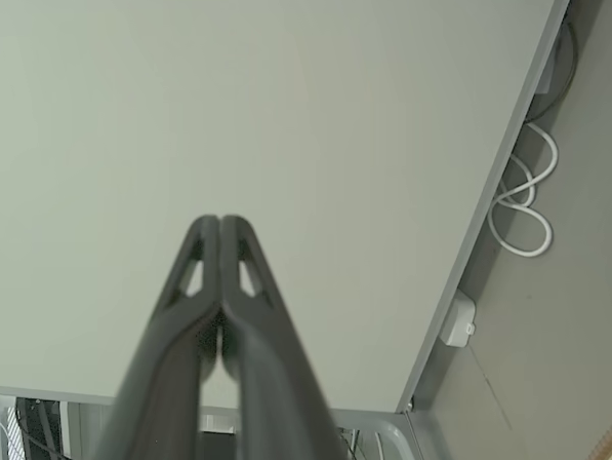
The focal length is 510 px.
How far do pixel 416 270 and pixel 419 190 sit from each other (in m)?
0.152

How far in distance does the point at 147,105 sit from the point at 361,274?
0.448 meters

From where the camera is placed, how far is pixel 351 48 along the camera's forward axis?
67.9cm

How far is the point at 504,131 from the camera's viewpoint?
779 millimetres

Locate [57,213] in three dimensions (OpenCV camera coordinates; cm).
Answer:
(-38.3, -2.5, 73.0)

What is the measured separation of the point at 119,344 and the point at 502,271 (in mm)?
673

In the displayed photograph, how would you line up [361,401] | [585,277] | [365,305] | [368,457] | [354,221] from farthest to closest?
1. [368,457]
2. [361,401]
3. [365,305]
4. [354,221]
5. [585,277]

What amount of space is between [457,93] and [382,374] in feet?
1.783

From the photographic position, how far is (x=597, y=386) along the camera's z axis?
0.691 m

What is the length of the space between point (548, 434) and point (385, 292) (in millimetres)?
303

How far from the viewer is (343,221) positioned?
0.816 metres

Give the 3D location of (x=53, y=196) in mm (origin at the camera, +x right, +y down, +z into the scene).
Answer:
(-383, -50, 714)

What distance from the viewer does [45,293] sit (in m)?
0.799

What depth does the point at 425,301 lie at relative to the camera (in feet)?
3.031

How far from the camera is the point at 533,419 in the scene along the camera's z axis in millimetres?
797

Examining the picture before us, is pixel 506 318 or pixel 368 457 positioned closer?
pixel 506 318

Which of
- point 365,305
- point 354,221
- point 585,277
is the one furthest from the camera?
point 365,305

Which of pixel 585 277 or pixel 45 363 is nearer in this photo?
pixel 585 277

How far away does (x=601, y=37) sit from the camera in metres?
0.717

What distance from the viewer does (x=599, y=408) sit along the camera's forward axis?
0.683 metres

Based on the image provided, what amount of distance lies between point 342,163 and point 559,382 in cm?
42.5

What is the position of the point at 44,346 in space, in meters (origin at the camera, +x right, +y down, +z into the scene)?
(-0.472, 0.214, 0.857)

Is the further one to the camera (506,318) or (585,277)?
(506,318)
